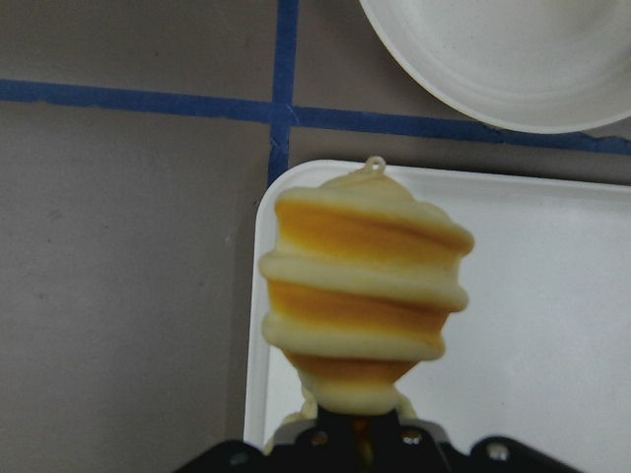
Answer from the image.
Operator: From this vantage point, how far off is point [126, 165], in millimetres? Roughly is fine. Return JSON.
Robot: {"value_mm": 230}
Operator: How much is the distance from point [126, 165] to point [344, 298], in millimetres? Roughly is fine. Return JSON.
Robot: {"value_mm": 161}
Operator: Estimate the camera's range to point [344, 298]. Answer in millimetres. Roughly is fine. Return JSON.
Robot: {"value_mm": 118}
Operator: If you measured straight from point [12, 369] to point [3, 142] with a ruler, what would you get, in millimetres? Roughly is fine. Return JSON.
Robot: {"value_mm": 124}
